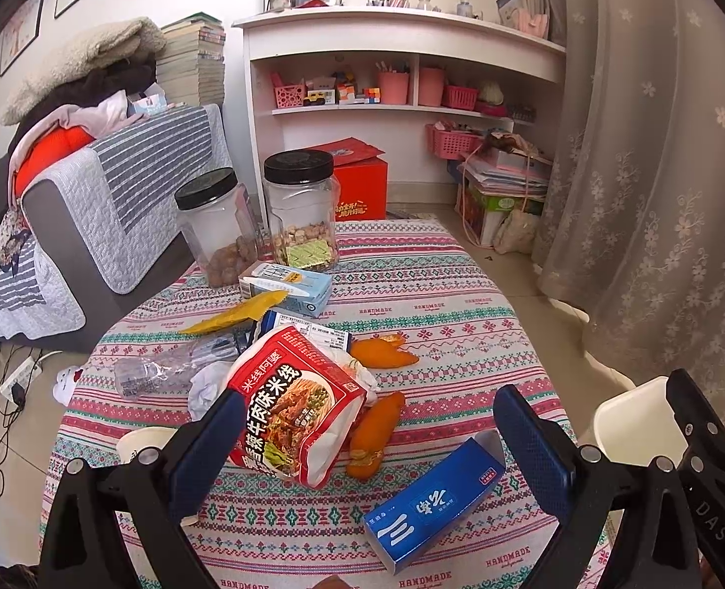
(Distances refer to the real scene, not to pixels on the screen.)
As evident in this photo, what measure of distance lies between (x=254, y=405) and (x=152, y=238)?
61.0cm

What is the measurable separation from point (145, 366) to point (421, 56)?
1140 mm

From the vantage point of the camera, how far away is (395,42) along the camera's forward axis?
0.573m

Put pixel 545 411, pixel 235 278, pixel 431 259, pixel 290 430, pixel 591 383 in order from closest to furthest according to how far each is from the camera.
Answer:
pixel 290 430
pixel 545 411
pixel 235 278
pixel 431 259
pixel 591 383

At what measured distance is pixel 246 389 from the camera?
198 millimetres

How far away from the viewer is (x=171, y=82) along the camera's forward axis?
654mm

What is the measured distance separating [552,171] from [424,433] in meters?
0.838

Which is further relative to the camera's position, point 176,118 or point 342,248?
point 176,118

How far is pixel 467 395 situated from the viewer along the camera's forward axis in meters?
0.287

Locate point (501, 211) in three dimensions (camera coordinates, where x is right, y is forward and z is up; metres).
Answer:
(0.452, 0.904, 0.275)

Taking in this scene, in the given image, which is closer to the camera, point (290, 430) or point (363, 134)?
point (290, 430)

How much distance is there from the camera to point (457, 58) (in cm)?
61.3

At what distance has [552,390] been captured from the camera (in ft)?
0.919

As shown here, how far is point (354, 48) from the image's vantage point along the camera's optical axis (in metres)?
0.582

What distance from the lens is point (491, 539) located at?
0.172 meters

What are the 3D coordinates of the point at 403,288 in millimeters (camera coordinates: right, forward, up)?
(56, 416, 9)

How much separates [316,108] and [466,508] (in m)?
1.068

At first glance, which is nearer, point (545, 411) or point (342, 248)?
point (545, 411)

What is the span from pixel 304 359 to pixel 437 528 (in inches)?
6.02

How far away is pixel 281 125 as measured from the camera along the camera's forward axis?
1.013m

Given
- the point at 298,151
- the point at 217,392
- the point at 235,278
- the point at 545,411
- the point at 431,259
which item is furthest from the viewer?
the point at 431,259

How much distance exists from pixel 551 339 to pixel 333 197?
64.6cm

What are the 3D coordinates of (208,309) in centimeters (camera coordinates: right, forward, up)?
(-21.6, 39.1, -1.9)
